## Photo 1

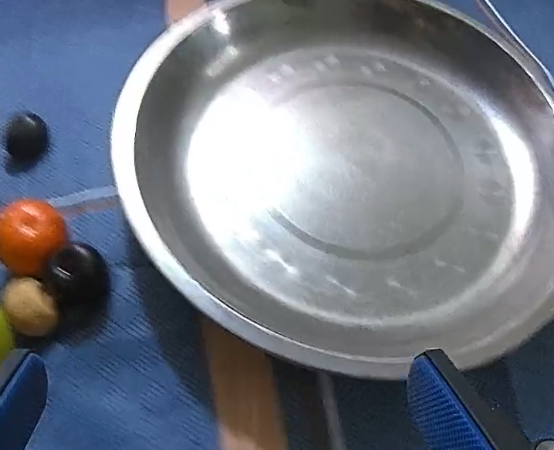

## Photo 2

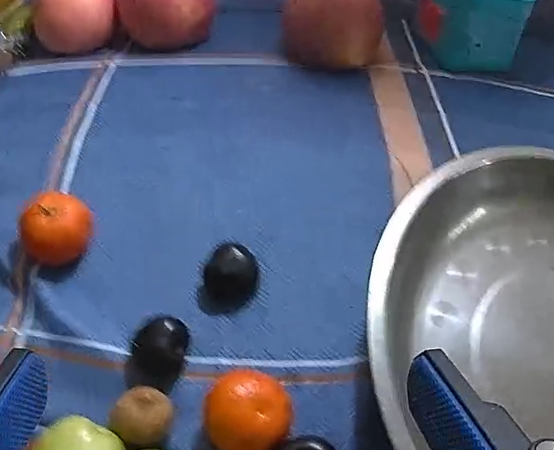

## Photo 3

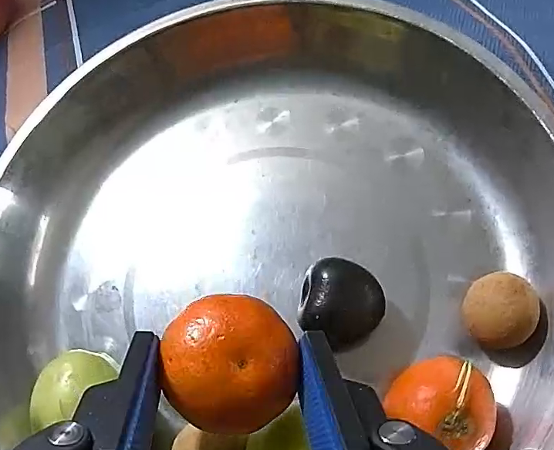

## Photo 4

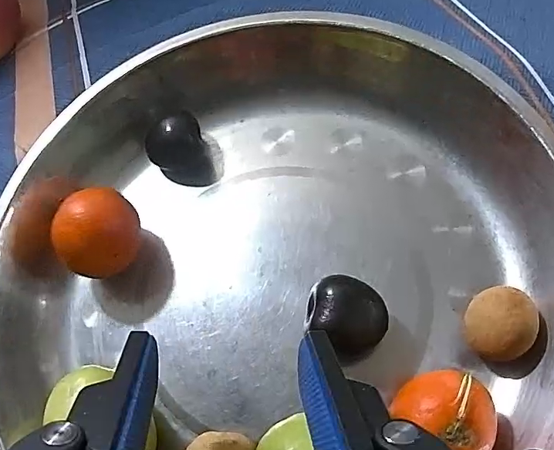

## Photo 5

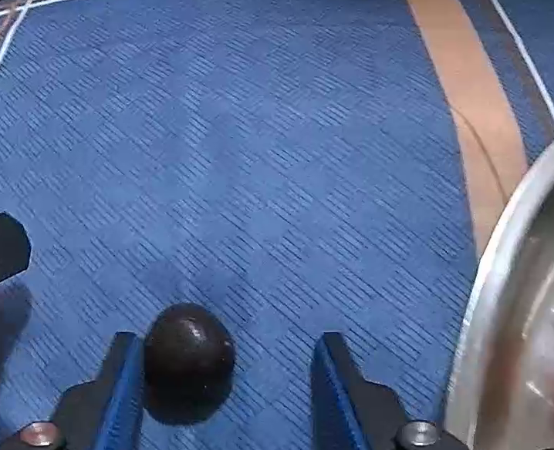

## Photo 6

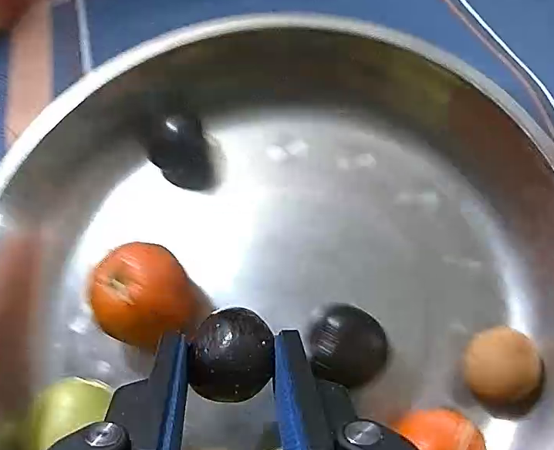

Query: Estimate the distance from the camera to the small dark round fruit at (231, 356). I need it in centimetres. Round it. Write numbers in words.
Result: Twelve centimetres.
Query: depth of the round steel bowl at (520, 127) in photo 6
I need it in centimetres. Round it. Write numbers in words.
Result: Sixteen centimetres.
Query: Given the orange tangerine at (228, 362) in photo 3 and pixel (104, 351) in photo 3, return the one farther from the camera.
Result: Pixel (104, 351) in photo 3.
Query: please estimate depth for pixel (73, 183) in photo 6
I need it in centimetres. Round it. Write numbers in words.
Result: Eighteen centimetres.
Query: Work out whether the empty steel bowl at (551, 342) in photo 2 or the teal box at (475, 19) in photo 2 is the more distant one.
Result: The teal box.
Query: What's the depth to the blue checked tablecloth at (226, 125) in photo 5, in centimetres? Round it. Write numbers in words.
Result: Seventeen centimetres.
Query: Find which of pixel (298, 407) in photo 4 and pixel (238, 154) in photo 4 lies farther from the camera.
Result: Pixel (238, 154) in photo 4.
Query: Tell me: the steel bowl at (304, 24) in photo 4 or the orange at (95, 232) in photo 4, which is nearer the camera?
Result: The orange.
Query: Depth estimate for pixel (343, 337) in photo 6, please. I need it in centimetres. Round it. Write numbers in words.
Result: Fourteen centimetres.
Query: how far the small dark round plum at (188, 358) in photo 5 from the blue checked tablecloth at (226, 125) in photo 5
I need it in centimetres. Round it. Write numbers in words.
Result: Nine centimetres.
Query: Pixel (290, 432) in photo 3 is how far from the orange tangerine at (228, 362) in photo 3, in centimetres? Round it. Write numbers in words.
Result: Three centimetres.
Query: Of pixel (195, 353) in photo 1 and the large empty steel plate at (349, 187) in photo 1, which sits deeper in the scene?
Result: The large empty steel plate at (349, 187) in photo 1.
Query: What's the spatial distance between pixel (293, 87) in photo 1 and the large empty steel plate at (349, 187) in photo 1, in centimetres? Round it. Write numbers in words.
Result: Seven centimetres.
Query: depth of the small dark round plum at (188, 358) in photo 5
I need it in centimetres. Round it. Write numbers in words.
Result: Twelve centimetres.
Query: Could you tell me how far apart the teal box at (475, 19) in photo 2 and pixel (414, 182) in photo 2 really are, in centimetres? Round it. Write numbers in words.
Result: Fifteen centimetres.
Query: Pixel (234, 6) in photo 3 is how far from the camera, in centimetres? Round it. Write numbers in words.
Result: Nineteen centimetres.
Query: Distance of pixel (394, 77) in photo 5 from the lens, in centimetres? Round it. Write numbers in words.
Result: Seventeen centimetres.
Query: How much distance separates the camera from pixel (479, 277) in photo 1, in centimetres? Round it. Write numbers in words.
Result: Twenty-one centimetres.
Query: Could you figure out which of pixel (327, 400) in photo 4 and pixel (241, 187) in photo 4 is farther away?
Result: Pixel (241, 187) in photo 4.
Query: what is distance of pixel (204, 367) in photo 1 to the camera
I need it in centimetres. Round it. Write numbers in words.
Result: Nineteen centimetres.
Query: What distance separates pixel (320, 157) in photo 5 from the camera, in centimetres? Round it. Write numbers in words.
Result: Sixteen centimetres.
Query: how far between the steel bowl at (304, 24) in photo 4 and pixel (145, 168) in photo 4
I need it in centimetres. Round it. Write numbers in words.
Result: Ten centimetres.
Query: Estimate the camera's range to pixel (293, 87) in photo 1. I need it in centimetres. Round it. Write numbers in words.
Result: Twenty-seven centimetres.
